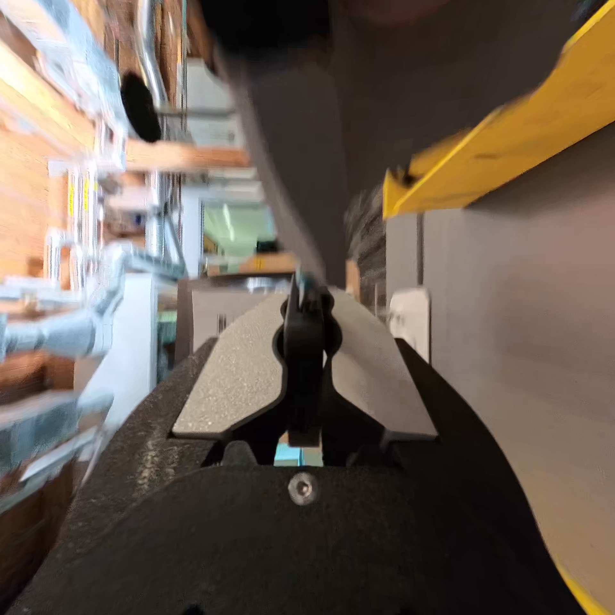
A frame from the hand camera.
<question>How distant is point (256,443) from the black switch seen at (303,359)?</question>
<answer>roughly 0.1 feet</answer>
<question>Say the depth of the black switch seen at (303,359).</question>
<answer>roughly 0.3 feet</answer>
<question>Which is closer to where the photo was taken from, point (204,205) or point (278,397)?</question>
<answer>point (278,397)</answer>
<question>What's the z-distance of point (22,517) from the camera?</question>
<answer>roughly 7.9 feet</answer>
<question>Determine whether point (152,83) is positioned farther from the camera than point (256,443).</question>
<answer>yes</answer>
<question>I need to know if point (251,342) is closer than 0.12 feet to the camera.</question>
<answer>no</answer>
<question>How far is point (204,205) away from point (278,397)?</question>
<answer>roughly 16.3 feet</answer>
